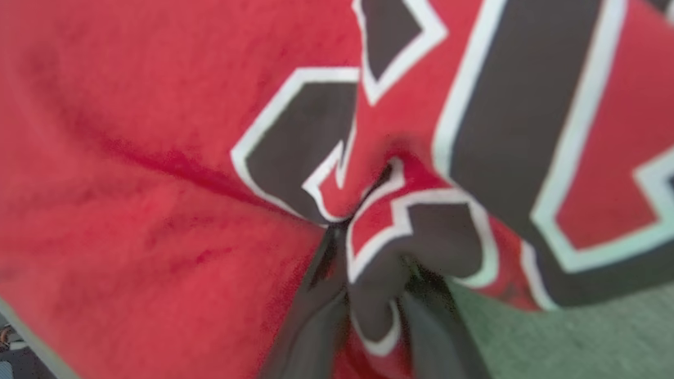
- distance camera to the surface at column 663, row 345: 84 mm
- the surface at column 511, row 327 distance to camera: 93 mm
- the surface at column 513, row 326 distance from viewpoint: 93 mm
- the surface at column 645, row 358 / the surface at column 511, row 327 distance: 31 mm
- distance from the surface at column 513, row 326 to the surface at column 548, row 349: 10 mm
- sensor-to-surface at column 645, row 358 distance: 85 mm
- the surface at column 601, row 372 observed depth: 88 mm
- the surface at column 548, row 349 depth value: 91 mm
